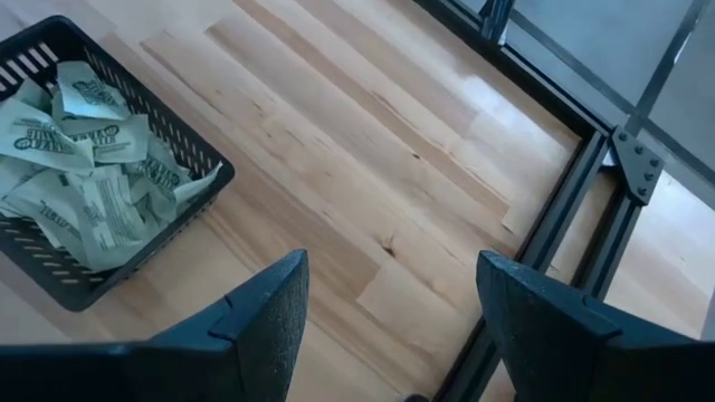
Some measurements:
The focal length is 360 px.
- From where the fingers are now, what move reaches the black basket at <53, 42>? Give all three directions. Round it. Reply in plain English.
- 21 centimetres left, 7 centimetres up and 16 centimetres forward to reach the black basket.
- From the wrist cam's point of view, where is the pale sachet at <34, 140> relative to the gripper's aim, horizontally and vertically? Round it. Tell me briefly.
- That's 21 centimetres left and 1 centimetre up.
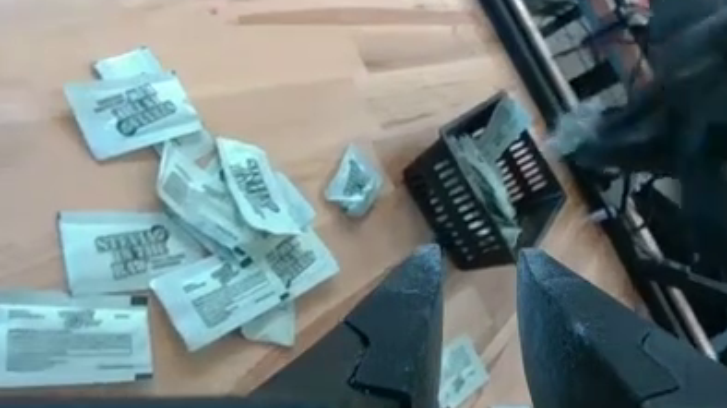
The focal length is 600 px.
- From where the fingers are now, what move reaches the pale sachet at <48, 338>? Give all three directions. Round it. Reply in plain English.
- 15 centimetres left, 7 centimetres down and 8 centimetres forward to reach the pale sachet at <48, 338>.
